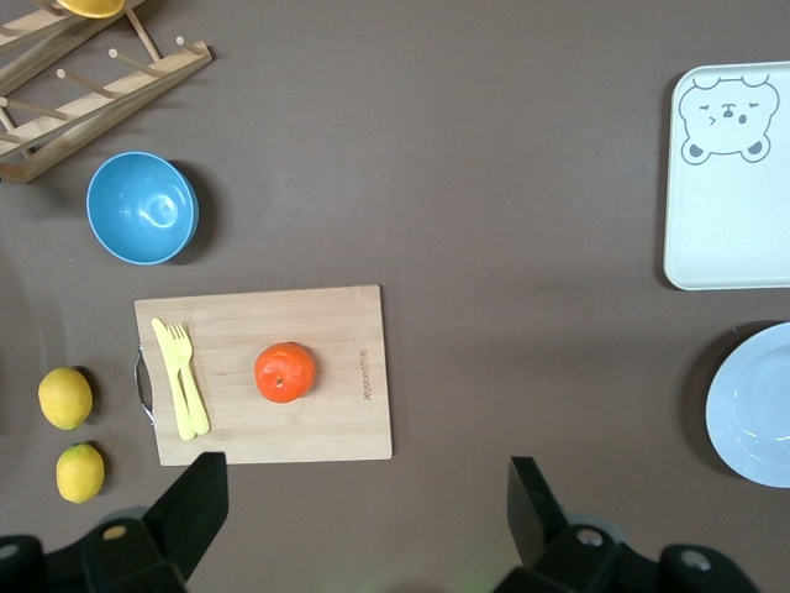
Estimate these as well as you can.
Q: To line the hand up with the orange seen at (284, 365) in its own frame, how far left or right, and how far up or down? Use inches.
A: 5.1 to the left; 2.0 down
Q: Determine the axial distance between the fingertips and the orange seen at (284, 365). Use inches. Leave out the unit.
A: 16.2
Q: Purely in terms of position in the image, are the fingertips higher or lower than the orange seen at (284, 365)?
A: lower
